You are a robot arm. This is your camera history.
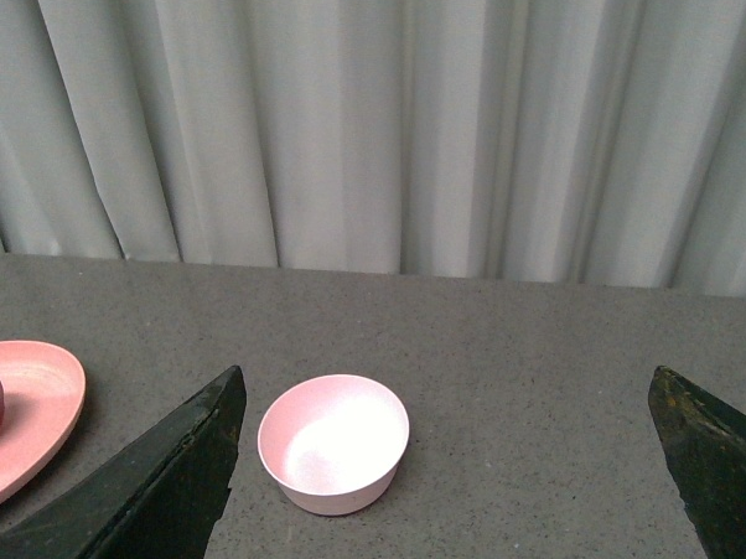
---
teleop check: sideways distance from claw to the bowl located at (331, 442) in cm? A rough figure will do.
left: 7 cm

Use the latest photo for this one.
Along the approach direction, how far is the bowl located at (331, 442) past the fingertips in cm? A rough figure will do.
approximately 23 cm

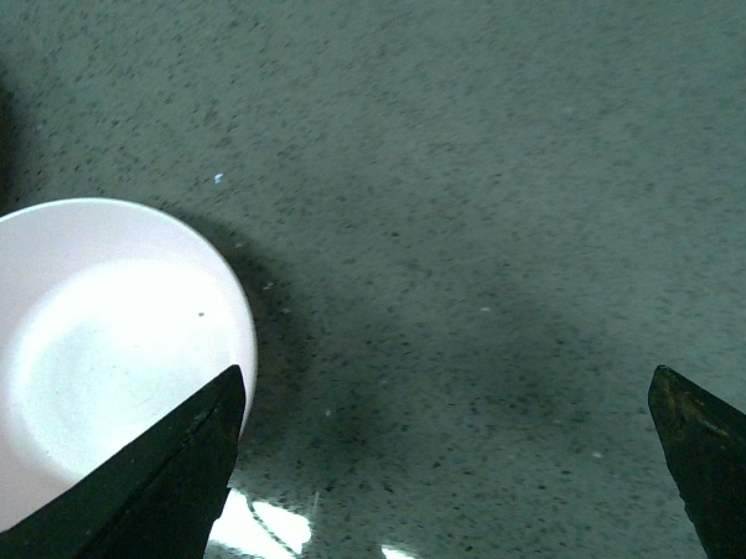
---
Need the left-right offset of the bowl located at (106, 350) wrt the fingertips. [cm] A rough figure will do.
left: 13 cm

